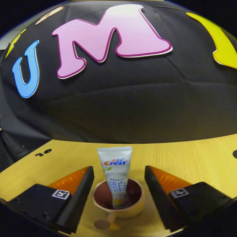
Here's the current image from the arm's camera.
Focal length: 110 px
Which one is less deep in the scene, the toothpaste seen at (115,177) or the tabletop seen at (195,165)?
toothpaste

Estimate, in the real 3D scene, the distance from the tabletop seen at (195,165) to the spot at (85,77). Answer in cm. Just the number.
44.0

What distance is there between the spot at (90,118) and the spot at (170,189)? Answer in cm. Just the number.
35.6

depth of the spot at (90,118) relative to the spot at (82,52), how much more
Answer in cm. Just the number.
13.9

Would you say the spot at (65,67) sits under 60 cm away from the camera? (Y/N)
Y

